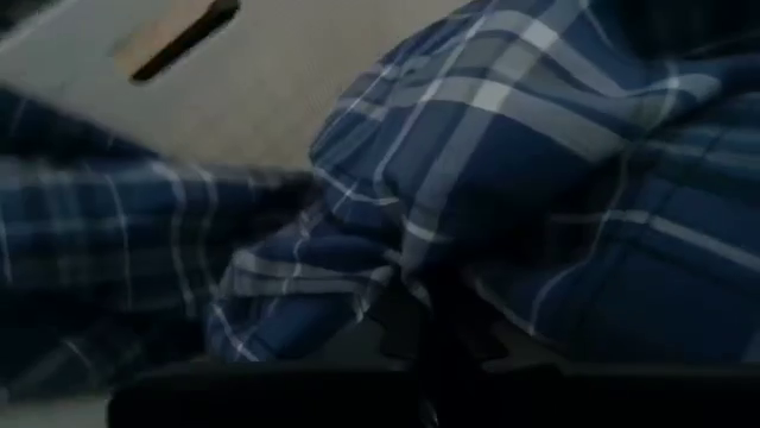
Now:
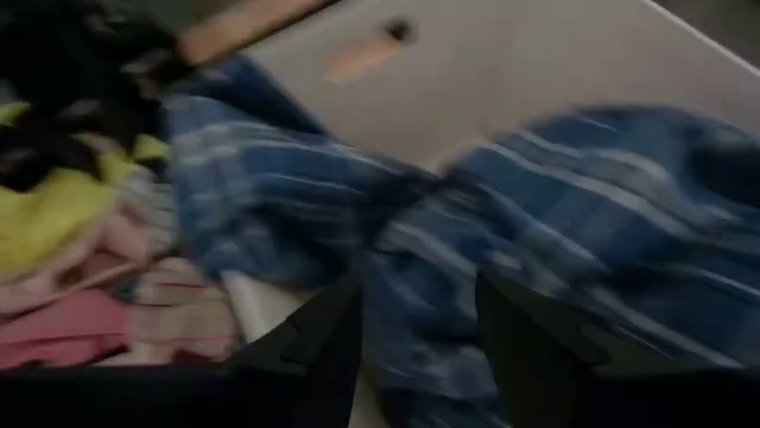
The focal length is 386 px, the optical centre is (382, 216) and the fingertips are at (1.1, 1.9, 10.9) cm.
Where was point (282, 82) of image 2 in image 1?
[40, 94]
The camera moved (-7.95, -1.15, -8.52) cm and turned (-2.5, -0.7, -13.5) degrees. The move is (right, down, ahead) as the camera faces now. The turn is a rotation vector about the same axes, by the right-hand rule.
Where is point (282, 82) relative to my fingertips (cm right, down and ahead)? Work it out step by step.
In image 1: (40, 94)
Lens distortion: small
Without the rotation = (40, 94) rotated by (2.5, 0.7, 13.5) degrees = (82, 0)
Shift in x = 82 - 282 = -200 px
Pixels from centre = 82 - 382 = -300 px
Depth = (focal length * move right - pixels from centre * move ahead) / shift = (386 * (-7.95) - (-300) * (-8.52)) / (-200) = (-3068.7 - 2556) / (-200) = -5624.7 / (-200) = 28.1 cm
Right of the camera = (x - centre x) * depth / focal length = (282 - 382) * 28.1 / 386 = -7.3 cm
Down from the camera = (y - centre y) * depth / focal length = (82 - 216) * 28.1 / 386 = -9.8 cm
Offset = (right, down, depth) - fingertips = (-7.3, -9.8, 28.1) - (1.1, 1.9, 10.9) = (-8.4, -11.7, 17.2) cm
Between the fingers? no
